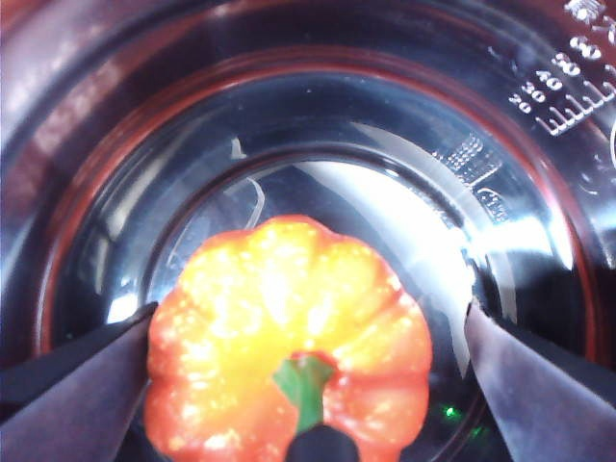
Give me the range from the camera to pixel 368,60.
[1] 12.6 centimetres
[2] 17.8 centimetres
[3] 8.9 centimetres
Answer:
[1] 12.6 centimetres
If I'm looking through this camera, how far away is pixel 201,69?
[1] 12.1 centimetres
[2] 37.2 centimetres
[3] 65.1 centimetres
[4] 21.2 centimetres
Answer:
[1] 12.1 centimetres
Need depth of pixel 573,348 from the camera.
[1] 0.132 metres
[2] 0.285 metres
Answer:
[1] 0.132 metres
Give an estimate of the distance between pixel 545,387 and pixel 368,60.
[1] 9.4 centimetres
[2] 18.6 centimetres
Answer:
[1] 9.4 centimetres
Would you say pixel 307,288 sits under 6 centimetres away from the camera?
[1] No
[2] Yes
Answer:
[1] No
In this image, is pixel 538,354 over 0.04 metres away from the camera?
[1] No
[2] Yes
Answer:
[2] Yes
